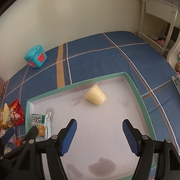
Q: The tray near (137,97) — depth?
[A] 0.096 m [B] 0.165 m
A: [B]
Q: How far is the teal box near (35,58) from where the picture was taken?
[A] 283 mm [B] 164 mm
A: [A]
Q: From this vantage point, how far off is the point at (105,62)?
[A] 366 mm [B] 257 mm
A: [B]
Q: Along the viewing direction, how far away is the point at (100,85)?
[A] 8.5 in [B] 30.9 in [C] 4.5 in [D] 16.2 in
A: [A]
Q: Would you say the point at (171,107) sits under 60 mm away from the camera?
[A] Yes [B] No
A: [B]
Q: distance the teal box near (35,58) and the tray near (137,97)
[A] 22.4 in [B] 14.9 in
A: [B]
